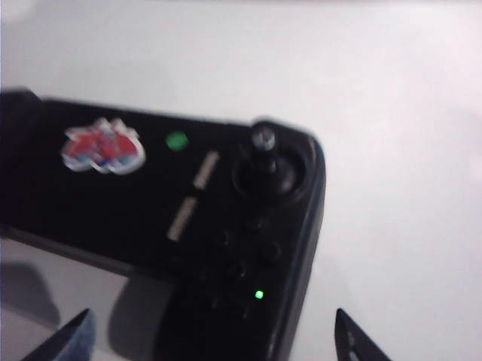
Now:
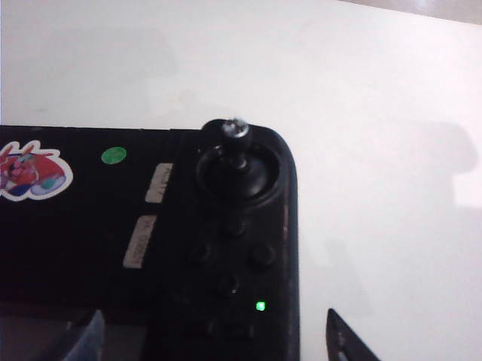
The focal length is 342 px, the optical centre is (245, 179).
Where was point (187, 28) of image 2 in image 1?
[170, 42]
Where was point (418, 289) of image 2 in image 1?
[386, 224]
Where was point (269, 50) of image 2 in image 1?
[243, 49]
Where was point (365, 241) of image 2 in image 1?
[339, 193]
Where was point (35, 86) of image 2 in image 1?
hidden
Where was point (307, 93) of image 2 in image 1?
[279, 80]
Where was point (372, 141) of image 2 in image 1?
[339, 111]
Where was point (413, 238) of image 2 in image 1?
[380, 184]
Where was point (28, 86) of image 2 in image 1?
hidden
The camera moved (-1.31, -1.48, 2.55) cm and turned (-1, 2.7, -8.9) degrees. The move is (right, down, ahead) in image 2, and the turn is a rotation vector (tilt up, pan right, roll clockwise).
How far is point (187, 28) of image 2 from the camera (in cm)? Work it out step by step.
Match in image 1: (170, 42)
Lens distortion: small
Without the rotation = (170, 42) rotated by (1, -2.7, 8.9) degrees = (175, 22)
Disparity in x = 175 − 187 = -12 px
Pixels from centre = 175 − 245 = -70 px
Depth = (focal length × move right − pixels from centre × move ahead) / disparity = (342 × (-1.31) − (-70) × 2.55) / (-12) = (-448.02 − (-178.5)) / (-12) = -269.52 / (-12) = 22.5 cm
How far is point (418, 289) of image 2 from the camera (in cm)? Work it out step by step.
Match in image 1: (386, 224)
Lens distortion: small
Without the rotation = (386, 224) rotated by (1, -2.7, 8.9) degrees = (359, 237)
Disparity in x = 359 − 418 = -59 px
Pixels from centre = 359 − 245 = 114 px
Depth = (focal length × move right − pixels from centre × move ahead) / disparity = (342 × (-1.31) − 114 × 2.55) / (-59) = (-448.02 − 290.7) / (-59) = -738.72 / (-59) = 12.5 cm
